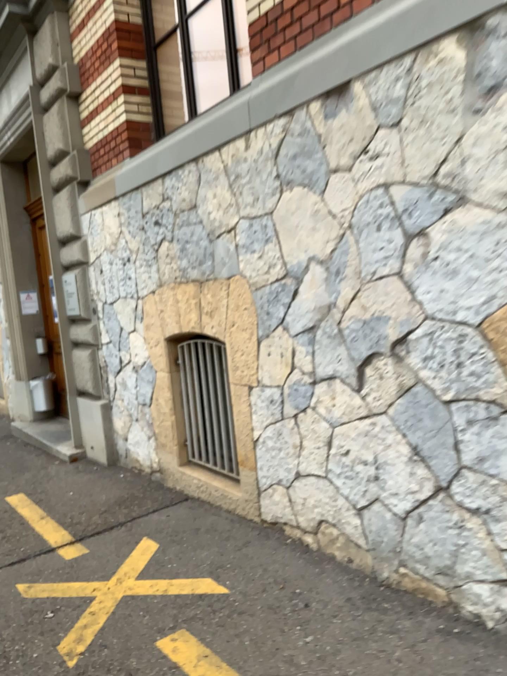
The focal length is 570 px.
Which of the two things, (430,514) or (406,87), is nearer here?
(406,87)

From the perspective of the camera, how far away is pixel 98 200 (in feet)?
15.8

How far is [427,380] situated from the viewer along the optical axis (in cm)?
231

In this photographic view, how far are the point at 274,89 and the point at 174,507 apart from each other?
2802mm

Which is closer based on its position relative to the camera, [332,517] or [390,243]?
[390,243]

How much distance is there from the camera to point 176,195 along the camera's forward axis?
384 centimetres

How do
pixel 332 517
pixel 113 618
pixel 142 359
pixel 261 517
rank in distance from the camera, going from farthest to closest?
pixel 142 359 > pixel 261 517 > pixel 332 517 > pixel 113 618

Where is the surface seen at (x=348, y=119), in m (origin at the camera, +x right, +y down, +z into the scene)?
(0.42, -0.93, 2.48)

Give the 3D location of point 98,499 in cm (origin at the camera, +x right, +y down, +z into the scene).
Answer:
(-118, 128, 432)

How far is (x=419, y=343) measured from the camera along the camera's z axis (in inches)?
91.4

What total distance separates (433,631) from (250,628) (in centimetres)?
74

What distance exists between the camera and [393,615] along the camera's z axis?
7.73 feet

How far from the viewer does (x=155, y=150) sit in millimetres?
3904

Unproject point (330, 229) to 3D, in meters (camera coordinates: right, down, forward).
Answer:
(0.36, -0.47, 2.64)

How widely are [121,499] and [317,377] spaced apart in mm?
2178

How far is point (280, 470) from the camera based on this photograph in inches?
128

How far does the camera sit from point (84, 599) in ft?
9.30

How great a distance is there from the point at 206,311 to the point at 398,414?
164cm

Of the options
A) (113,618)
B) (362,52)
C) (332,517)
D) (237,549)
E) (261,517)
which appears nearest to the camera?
(362,52)

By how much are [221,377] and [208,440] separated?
57 cm

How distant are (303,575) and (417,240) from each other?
1690 millimetres

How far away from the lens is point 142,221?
14.2 ft

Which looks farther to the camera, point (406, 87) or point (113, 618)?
point (113, 618)
